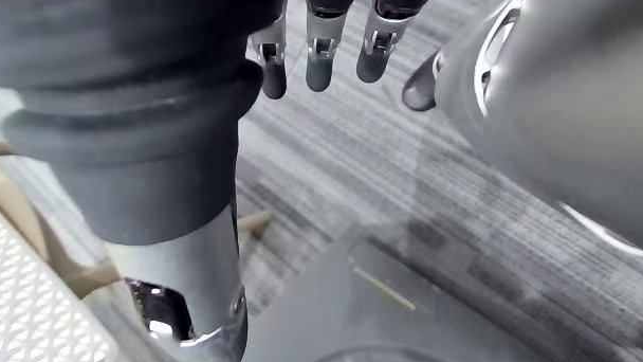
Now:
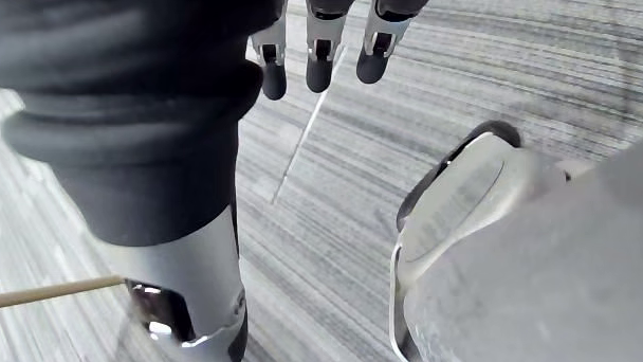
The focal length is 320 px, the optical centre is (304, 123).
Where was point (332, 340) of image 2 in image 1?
[339, 181]
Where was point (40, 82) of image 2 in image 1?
on the gripper
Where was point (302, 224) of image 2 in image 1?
[316, 96]
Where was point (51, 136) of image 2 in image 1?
on the gripper
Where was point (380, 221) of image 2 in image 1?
[387, 92]
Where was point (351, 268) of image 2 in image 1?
[359, 128]
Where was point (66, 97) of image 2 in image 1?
on the gripper
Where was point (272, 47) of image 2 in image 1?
on the gripper
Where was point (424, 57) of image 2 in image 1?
out of view
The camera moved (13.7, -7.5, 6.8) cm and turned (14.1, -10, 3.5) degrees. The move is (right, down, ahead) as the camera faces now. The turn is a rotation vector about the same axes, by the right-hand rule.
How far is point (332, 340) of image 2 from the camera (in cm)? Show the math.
In image 1: (339, 181)
Lens distortion: small
With the camera's turn undone = (339, 181) rotated by (-14.1, 10, -3.5) degrees = (409, 268)
Shift in x = 409 - 332 = 77 px
Pixels from centre = 409 - 304 = 105 px
Depth = (focal length * move right - pixels from centre * move ahead) / shift = (320 * 13.7 - 105 * 6.8) / 77 = (4384 - 714) / 77 = 3670 / 77 = 47.7 cm
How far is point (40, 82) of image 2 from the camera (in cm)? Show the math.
In image 1: it moves with the camera, so can't triangulate
Estimated depth ~ 4.5 cm
